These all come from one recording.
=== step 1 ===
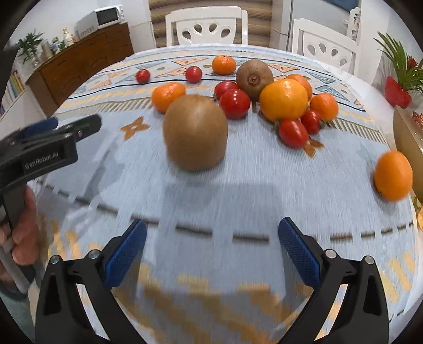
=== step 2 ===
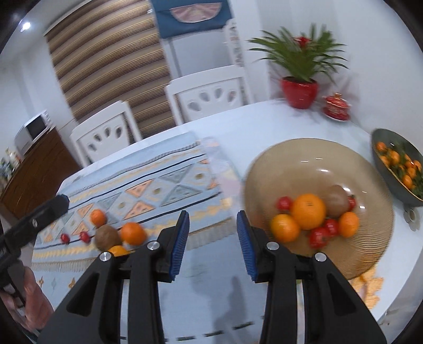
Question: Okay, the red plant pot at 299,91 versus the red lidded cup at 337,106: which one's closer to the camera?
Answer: the red lidded cup

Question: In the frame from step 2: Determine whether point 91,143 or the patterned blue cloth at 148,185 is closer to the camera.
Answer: the patterned blue cloth at 148,185

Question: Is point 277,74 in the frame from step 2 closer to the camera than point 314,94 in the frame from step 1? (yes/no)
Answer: no

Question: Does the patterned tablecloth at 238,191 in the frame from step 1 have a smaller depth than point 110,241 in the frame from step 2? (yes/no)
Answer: yes

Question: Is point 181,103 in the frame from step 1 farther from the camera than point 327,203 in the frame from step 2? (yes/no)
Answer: no

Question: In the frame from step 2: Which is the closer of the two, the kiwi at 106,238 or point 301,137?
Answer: the kiwi at 106,238

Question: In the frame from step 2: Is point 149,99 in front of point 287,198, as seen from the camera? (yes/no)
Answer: no

